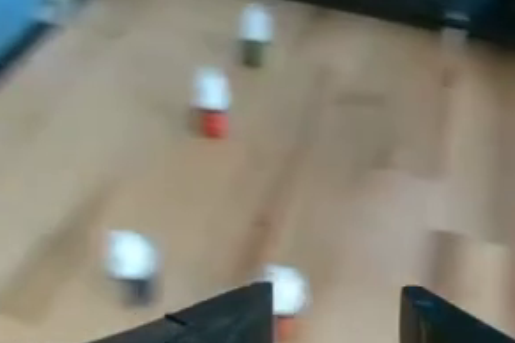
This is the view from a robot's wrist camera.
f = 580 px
The white cap at pixel (x=130, y=251) measures 2.3 centimetres across.
